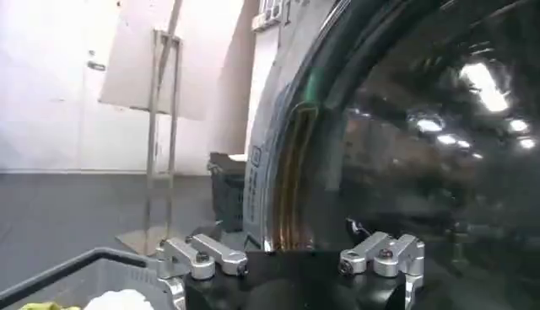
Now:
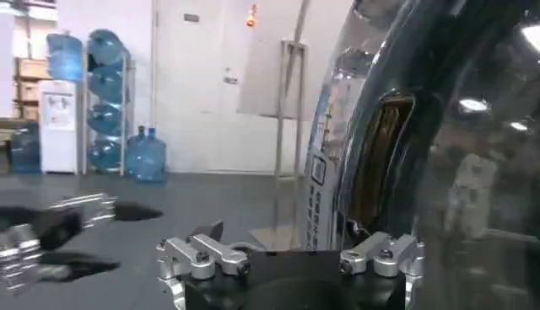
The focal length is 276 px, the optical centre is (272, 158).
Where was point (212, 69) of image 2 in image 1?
[70, 49]
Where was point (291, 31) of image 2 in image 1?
[165, 22]
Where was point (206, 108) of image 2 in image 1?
[61, 95]
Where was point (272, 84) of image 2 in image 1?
[143, 75]
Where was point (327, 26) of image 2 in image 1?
[204, 23]
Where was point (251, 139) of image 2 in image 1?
[123, 134]
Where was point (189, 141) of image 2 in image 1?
[36, 134]
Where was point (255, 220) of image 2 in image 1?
[124, 223]
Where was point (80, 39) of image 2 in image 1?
out of view
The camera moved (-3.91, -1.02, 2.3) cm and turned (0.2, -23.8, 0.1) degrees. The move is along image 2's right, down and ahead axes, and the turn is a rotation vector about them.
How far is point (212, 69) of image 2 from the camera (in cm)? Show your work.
In image 1: (70, 49)
Lens distortion: small
With the camera's turn undone = (70, 49) rotated by (-0.2, 23.8, -0.1) degrees = (211, 69)
Disparity in x = 211 - 212 = -1 px, too small to triangulate
Depth ~ 316.8 cm
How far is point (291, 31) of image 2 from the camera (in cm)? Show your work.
In image 1: (165, 22)
Lens distortion: small
With the camera's turn undone = (165, 22) rotated by (-0.2, 23.8, -0.1) degrees = (284, 32)
Disparity in x = 284 - 291 = -7 px, too small to triangulate
Depth ~ 132.7 cm
